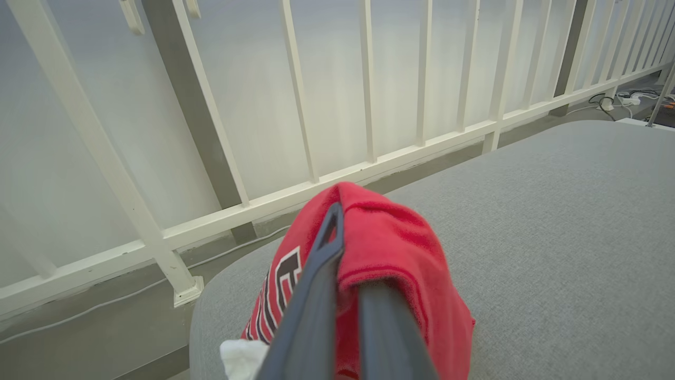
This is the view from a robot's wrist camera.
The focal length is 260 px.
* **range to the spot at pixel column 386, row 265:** 7.0 centimetres
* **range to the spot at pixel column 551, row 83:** 118.4 centimetres
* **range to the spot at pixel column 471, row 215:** 34.4 centimetres
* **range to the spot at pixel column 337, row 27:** 78.2 centimetres
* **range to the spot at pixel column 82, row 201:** 66.2 centimetres
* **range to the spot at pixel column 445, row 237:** 31.5 centimetres
